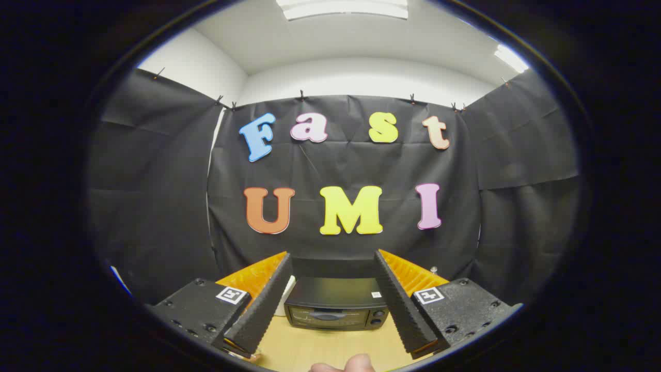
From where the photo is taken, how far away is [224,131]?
0.988 meters

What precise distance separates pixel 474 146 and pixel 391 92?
0.858m

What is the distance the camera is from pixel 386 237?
2.841 ft

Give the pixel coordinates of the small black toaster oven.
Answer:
(335, 309)

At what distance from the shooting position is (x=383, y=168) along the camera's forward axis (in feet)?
3.197

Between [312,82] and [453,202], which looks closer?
[453,202]

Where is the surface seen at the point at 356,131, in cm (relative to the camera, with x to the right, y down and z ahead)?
(14.3, -45.7, 102.6)

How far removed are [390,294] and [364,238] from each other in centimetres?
81.5

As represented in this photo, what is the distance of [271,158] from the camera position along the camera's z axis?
983 millimetres

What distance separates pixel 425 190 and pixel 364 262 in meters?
0.588

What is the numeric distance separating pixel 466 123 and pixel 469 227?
947 millimetres

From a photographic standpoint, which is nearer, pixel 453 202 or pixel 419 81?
pixel 453 202

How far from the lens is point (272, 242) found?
2.872 feet

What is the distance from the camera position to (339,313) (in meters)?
0.371

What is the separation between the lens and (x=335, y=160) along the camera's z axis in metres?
0.981

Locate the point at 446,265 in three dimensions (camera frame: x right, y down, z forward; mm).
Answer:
(718, 533, 813)

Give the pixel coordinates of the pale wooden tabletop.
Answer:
(320, 351)

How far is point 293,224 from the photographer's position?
0.899m
